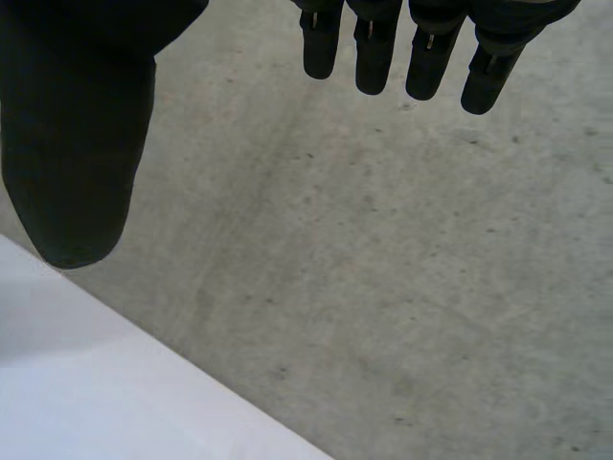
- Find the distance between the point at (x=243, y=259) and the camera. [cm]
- approx. 67.5 cm
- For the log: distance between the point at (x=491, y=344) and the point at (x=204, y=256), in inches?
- approx. 19.8 in
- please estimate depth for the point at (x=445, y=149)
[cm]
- approx. 62.6 cm
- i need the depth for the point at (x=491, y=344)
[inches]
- approx. 22.9 in
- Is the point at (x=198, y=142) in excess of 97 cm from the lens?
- no
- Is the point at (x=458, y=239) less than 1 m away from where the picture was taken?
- yes
